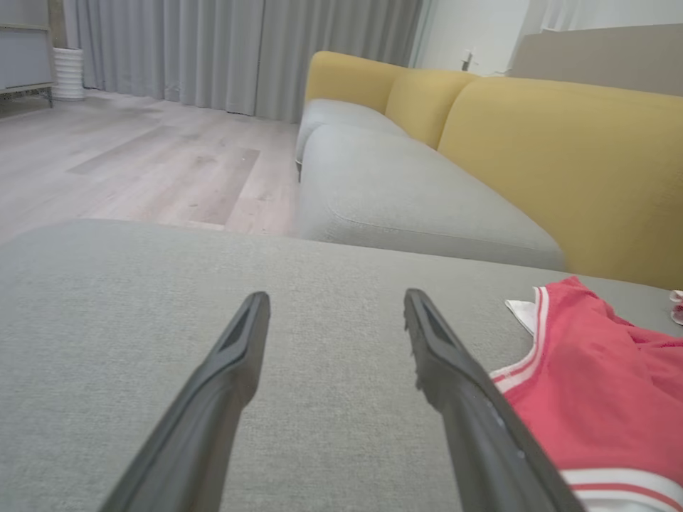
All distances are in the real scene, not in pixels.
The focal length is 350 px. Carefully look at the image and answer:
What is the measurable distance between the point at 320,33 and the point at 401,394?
380.1cm

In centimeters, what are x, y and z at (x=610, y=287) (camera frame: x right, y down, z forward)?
(41.3, 4.9, 53.0)

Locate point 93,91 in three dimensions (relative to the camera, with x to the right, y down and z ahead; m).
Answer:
(-2.323, -1.549, 3.191)

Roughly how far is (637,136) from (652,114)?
5.0cm

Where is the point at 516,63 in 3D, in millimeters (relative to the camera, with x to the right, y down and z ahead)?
(855, -940, 1722)

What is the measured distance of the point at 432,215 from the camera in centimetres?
72.6

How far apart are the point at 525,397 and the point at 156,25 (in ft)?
13.363

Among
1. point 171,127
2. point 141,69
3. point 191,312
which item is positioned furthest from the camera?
point 141,69

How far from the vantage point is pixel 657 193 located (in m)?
0.651

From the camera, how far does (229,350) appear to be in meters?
0.079

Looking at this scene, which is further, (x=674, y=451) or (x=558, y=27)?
(x=558, y=27)

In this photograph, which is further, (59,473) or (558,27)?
(558,27)

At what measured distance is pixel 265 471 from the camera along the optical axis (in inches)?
7.41

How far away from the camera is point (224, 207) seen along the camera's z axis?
1433 mm

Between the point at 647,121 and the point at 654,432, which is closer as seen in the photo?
the point at 654,432

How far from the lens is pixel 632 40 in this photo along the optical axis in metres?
1.092

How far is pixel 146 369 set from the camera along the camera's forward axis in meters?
0.230

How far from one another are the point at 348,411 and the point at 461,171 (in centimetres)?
109.1

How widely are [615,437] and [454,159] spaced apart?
1418mm

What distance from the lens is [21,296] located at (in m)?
0.275

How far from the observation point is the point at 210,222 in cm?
127.8

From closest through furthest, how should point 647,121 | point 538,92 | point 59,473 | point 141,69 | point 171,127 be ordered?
point 59,473, point 647,121, point 538,92, point 171,127, point 141,69

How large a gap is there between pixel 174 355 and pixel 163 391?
1.24 inches
